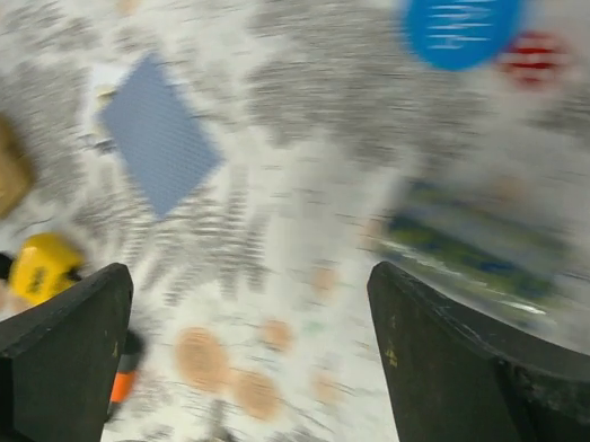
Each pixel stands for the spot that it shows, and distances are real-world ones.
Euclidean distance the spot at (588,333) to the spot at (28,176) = 34.7 cm.
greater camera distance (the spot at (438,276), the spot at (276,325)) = The spot at (276,325).
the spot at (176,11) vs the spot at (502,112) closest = The spot at (502,112).
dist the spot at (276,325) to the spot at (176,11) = 18.9 cm.
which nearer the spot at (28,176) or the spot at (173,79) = The spot at (173,79).
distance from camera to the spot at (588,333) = 20.4 cm.
